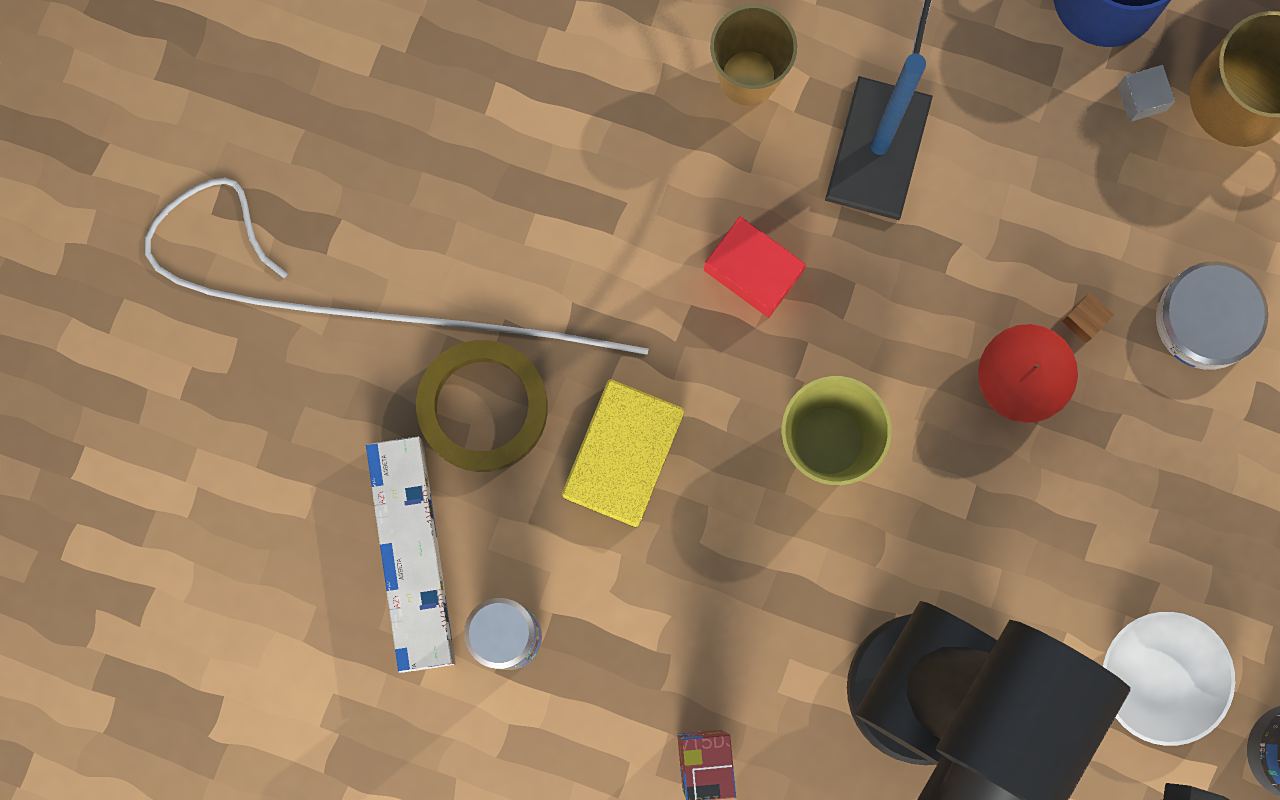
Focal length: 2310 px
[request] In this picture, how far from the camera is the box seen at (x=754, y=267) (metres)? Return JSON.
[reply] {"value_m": 1.86}
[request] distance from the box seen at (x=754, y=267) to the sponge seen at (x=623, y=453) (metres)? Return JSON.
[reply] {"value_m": 0.18}
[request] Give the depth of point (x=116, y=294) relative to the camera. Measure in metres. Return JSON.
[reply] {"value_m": 1.90}
